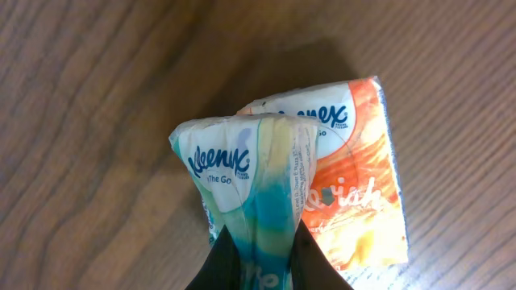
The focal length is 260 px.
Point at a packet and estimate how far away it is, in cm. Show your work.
Pixel: (353, 218)
Edges: (307, 88), (340, 269)
Apparent size = √((340 − 307)² + (269 − 88)²) = 184 px
True size ≈ 7.0 cm
Distance = focal length × true size / apparent size = 260 × 7.0 / 184 = 9.9 cm
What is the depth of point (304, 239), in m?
0.07
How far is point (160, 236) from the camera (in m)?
0.13
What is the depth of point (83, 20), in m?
0.12
